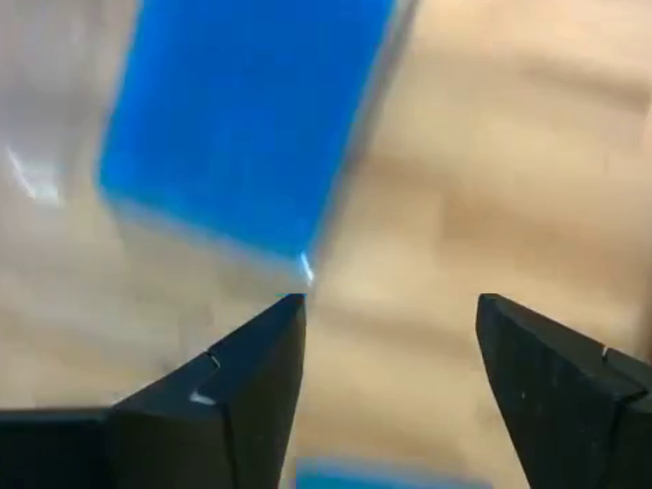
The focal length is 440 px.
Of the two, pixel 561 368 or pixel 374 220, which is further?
pixel 374 220

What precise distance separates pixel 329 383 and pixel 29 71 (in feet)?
0.94

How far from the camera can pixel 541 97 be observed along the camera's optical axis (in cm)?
25.7

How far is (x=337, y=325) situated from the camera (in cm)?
29.2

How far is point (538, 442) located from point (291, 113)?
0.24 m

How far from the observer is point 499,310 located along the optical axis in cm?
9.1

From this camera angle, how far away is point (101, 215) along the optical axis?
31.1 cm

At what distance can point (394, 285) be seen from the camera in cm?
28.4

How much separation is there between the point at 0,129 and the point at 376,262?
0.27 m

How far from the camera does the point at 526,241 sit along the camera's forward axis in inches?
10.54

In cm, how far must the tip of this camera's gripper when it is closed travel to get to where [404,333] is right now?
18.5

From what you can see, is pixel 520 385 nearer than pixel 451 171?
Yes

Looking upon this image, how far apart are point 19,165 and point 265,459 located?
323 mm

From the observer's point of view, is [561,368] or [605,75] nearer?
[561,368]

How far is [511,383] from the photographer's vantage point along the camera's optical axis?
86 millimetres

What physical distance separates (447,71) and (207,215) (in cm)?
17.7

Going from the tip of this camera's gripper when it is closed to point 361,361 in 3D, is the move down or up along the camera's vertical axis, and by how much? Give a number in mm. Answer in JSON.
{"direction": "down", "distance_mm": 59}

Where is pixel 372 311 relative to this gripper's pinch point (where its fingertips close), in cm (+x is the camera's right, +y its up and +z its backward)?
(1.2, -2.5, -18.0)

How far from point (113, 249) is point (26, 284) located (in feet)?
0.23

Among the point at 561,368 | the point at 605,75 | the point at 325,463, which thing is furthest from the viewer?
the point at 325,463

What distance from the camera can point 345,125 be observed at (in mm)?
277

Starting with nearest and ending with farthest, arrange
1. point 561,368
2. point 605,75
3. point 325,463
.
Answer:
point 561,368 → point 605,75 → point 325,463

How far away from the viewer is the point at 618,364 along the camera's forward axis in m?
0.07

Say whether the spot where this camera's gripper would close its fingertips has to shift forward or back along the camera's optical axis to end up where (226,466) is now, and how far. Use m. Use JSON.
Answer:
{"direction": "back", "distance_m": 0.048}

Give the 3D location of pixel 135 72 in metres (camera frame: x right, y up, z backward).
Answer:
(-0.123, 0.111, -0.296)

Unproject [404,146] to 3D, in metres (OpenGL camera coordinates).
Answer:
(0.049, 0.061, -0.274)

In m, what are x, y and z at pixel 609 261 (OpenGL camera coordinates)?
(0.175, -0.010, -0.261)
